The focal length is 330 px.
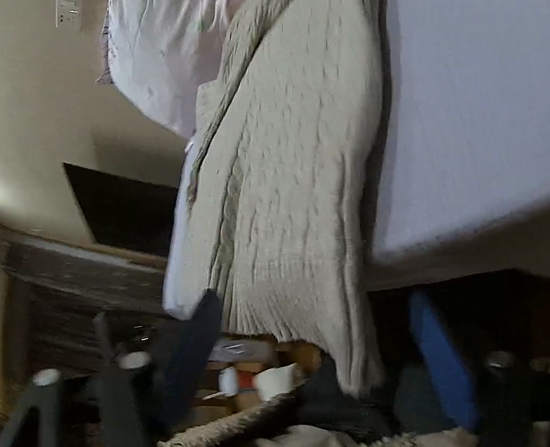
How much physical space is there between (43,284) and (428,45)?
4.037 metres

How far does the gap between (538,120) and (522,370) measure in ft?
0.201

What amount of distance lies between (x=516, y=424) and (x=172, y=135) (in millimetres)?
1224

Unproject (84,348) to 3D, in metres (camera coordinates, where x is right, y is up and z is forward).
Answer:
(-2.185, -1.382, 3.060)

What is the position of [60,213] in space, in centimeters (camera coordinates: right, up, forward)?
(-160.9, 6.7, 207.5)

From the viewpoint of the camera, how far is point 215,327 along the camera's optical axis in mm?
117

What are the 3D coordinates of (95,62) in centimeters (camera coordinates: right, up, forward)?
(-55.6, 47.3, 79.9)

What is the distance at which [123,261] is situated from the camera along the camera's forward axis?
3.270 metres

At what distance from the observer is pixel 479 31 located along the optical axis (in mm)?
70

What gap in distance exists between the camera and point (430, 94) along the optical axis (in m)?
0.090

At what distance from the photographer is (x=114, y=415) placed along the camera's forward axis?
58 mm

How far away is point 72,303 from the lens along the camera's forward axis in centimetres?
310.3

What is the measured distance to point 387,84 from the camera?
0.377ft

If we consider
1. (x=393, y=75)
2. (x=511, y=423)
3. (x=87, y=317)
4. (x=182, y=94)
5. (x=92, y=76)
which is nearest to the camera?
(x=511, y=423)

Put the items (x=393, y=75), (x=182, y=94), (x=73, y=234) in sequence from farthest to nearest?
(x=73, y=234) → (x=182, y=94) → (x=393, y=75)

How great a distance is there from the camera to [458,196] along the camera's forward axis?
0.253 feet

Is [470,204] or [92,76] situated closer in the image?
[470,204]

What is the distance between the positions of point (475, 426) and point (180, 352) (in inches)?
3.05

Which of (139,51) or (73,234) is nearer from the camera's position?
(139,51)

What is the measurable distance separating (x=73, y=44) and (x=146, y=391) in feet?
3.406

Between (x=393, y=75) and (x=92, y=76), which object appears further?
(x=92, y=76)

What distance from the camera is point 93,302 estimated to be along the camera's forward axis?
3.198 metres
